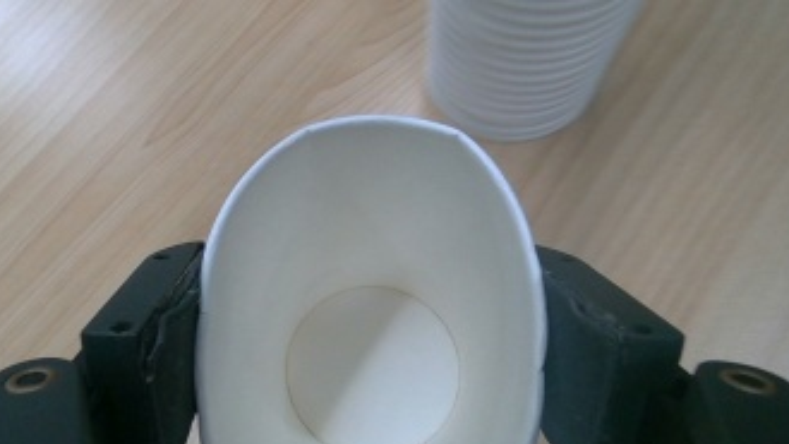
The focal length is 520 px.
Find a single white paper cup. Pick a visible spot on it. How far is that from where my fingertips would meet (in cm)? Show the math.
Where the fingertips would meet: pixel (370, 322), depth ≈ 11.4 cm
Single white paper cup: pixel (370, 361), depth ≈ 13.5 cm
Forward = object depth - fingertip depth = 13.5 - 11.4 = 2.1 cm
Right of the fingertips ≈ 0.2 cm
Down from the fingertips ≈ 1.1 cm
Straight-line distance = sqrt(forward^2 + right^2 + down^2) = sqrt(2.1^2 + 0.2^2 + 1.1^2) = 2.4 cm
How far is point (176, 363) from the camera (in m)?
0.08
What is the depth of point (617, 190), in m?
0.21
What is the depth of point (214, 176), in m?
0.24
